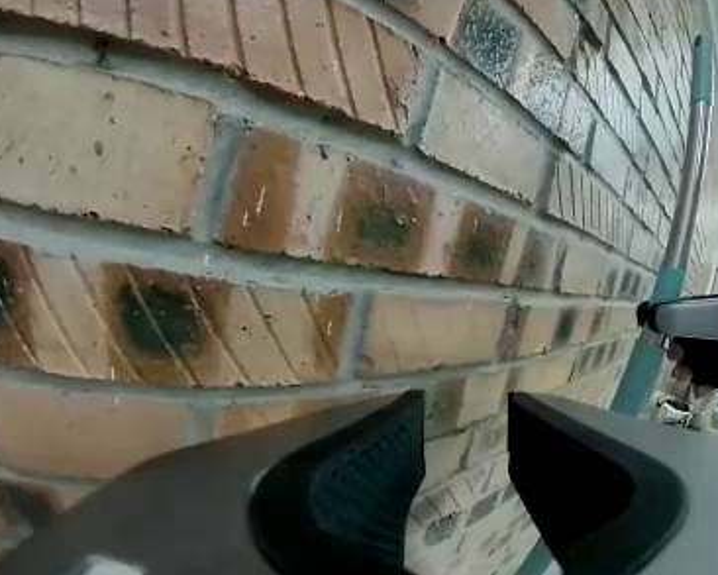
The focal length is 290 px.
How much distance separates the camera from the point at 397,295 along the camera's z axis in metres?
0.159

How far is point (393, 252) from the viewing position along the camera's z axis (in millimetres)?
150

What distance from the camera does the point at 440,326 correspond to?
17.8 centimetres

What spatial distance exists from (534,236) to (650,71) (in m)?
0.360

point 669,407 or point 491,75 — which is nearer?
point 491,75

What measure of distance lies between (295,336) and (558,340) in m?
0.256

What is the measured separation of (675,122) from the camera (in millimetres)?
287

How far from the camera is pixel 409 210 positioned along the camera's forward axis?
5.74 inches

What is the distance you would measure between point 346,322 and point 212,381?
0.219ft

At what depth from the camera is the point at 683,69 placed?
0.858ft

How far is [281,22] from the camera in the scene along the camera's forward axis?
0.097 m

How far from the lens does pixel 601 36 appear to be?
15.6 cm

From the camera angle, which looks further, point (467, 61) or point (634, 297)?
point (634, 297)

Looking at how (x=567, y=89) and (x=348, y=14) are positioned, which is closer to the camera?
(x=348, y=14)

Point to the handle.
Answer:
[689,183]

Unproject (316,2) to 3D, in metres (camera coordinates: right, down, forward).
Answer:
(-0.027, -0.116, 0.097)

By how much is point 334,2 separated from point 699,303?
28.8 cm

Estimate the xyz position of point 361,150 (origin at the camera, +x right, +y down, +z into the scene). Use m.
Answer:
(-0.001, -0.061, 0.128)
